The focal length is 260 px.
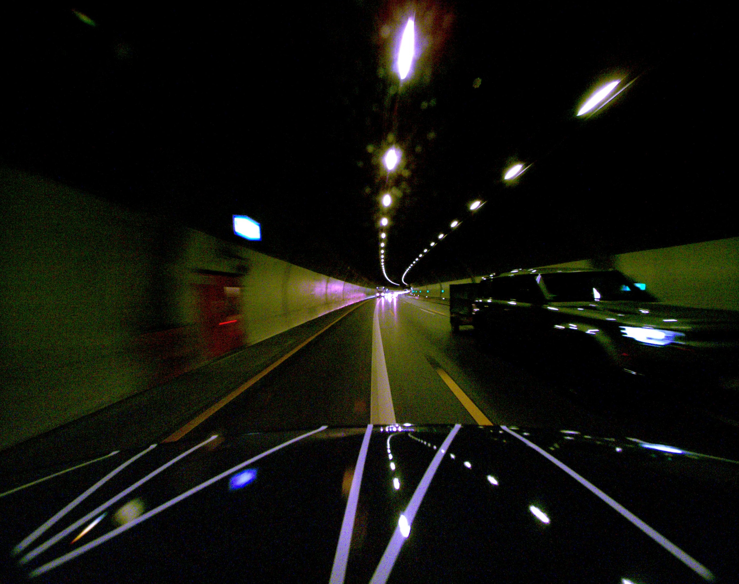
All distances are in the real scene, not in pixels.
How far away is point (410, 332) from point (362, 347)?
362 cm

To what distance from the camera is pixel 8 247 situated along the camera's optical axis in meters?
2.85

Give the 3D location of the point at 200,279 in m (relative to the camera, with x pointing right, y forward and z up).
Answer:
(-4.06, 6.17, 0.37)

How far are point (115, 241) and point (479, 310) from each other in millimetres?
7165

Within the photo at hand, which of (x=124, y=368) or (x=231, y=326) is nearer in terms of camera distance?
(x=124, y=368)

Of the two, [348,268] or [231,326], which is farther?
[348,268]

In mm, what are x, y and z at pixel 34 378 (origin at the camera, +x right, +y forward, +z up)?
(-3995, 3079, -987)

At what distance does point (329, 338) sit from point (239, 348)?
10.4ft

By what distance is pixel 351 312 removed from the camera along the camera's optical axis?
21819 mm

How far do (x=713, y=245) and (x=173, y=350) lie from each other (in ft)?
56.8

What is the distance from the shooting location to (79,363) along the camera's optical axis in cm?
355

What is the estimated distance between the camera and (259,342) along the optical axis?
8656mm

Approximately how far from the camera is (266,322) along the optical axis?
31.5 ft

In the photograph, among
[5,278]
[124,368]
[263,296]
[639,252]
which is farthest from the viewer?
[639,252]

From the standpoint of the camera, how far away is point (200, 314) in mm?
6080

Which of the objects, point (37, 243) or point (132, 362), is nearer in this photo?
point (37, 243)

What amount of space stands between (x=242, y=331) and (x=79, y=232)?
15.7ft

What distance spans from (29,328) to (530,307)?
7.93 meters

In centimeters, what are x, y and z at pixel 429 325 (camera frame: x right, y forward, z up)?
(297, 1320, -155)

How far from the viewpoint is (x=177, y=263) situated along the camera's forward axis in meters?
5.30

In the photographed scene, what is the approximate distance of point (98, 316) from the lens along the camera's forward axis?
3.85 meters

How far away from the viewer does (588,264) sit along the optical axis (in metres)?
15.3

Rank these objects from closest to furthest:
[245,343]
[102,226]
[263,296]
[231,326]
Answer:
[102,226], [231,326], [245,343], [263,296]
